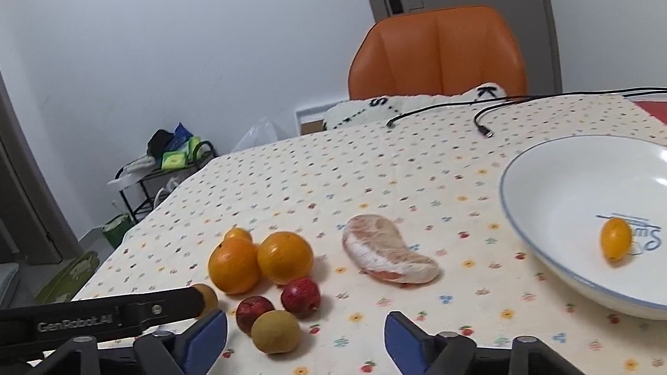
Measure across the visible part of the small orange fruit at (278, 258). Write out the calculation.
Physical size ≈ 3.7 cm
Edge pixels: (259, 266), (310, 246)
Size in pixels = √((310 − 259)² + (266 − 246)²) = 55 px
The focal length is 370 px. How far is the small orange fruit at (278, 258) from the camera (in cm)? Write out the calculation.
Depth = focal length × physical size ÷ size in pixels = 370 × 3.7 ÷ 55 = 24.9 cm
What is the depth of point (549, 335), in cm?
15.1
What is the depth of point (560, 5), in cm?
107.4
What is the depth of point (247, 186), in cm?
44.7
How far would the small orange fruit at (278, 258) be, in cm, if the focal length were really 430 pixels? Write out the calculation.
Depth = focal length × physical size ÷ size in pixels = 430 × 3.7 ÷ 55 = 28.9 cm
